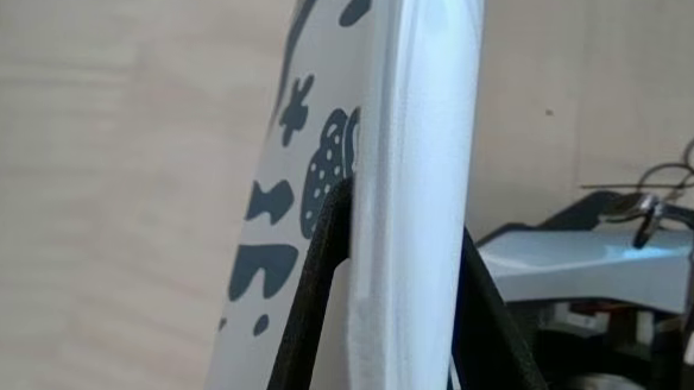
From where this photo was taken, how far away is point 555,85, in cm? Somewhere near 117.8 cm.
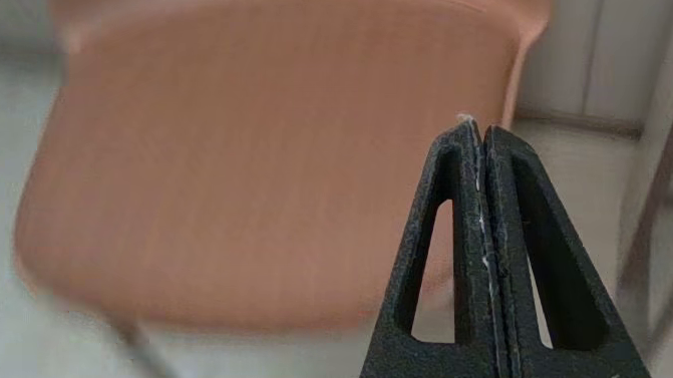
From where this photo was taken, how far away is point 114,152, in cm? Somewhere near 64.3 cm.
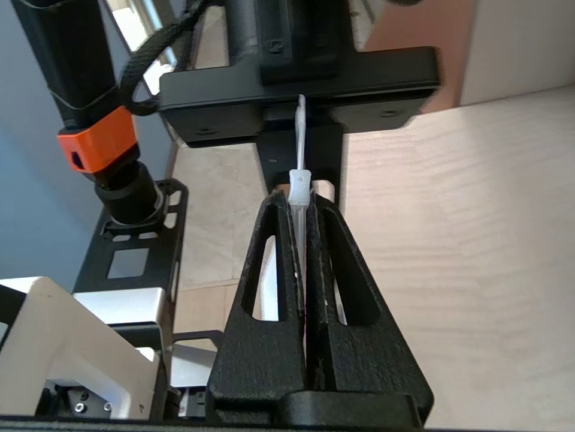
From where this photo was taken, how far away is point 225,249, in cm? Somewhere near 136.0 cm.
